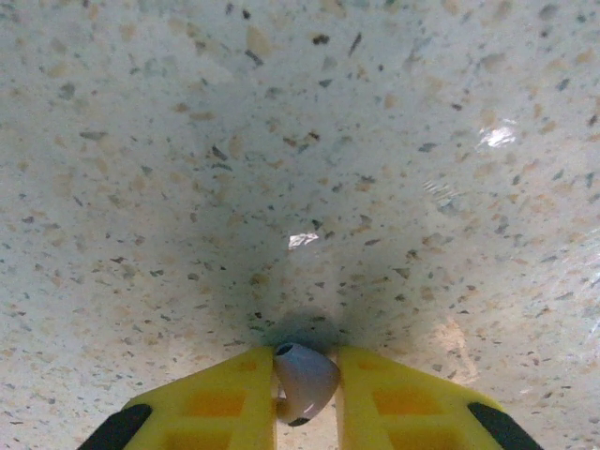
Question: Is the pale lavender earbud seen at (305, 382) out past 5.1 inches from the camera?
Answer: nope

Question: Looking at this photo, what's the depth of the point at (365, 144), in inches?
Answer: 2.4 inches

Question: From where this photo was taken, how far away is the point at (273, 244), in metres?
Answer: 0.073 metres

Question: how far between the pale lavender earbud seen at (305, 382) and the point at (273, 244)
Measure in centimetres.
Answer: 3.1 centimetres

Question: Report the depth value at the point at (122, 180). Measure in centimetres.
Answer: 6.6 centimetres

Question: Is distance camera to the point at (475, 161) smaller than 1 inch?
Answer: nope

